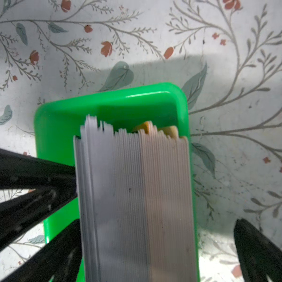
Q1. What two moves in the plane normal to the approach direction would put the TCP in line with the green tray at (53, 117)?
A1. 6.6 cm left and 5.4 cm up in the end effector's frame.

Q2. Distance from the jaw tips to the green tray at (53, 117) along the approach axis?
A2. Around 3.3 cm to go.

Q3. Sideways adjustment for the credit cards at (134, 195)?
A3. That's 1.2 cm left.

